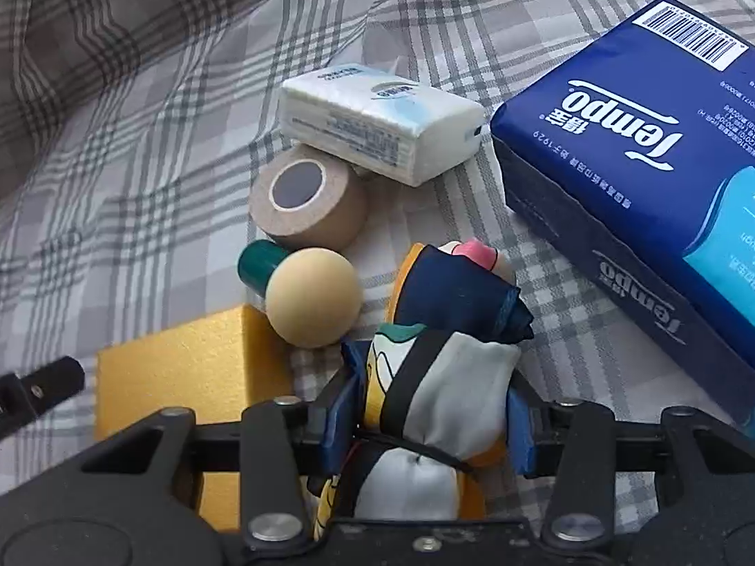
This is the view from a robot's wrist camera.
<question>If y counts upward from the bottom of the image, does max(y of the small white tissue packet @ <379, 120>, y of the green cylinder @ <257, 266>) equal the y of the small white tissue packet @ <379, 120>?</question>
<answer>yes</answer>
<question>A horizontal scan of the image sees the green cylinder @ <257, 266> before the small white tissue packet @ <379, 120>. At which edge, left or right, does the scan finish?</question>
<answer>right</answer>
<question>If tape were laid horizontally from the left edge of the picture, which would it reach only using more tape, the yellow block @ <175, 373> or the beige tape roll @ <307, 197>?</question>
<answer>the beige tape roll</answer>
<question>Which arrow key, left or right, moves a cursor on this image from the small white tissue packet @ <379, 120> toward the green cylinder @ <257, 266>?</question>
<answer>left</answer>
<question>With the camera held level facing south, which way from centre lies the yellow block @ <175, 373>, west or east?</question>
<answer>east</answer>
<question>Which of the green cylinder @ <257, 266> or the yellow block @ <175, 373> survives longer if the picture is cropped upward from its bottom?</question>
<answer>the green cylinder</answer>
